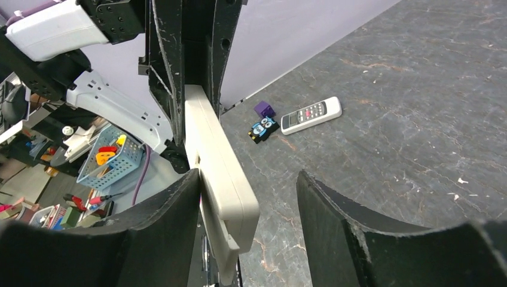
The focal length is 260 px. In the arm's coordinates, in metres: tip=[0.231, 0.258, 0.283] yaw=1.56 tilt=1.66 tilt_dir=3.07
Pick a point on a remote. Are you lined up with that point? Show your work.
Remote: pixel (218, 162)
Spot straight below the gripper: (249, 173)
Offset right in the picture ≈ -0.007 m
Offset up in the picture ≈ -0.005 m (measured in the arm's xy plane; from this camera angle, the point appears above the landing spot)
Picture right, in the arm's axes = (cos(yaw), sin(yaw)) = (cos(1.56), sin(1.56)) = (0.011, 1.000)
Picture up, in the arm's axes = (-sin(yaw), cos(yaw)) = (-1.000, 0.011)
Move = offset right * picture right + offset up * picture up = -0.007 * (0.011, 1.000) + (-0.005) * (-1.000, 0.011) = (0.005, -0.007) m
Target = tip + move = (0.231, 0.258) + (0.005, -0.007) = (0.236, 0.251) m
Length of the move = sqrt(0.005^2 + (-0.007)^2) = 0.009 m
Lined up (within 0.02 m)? 0.009 < 0.02, so yes
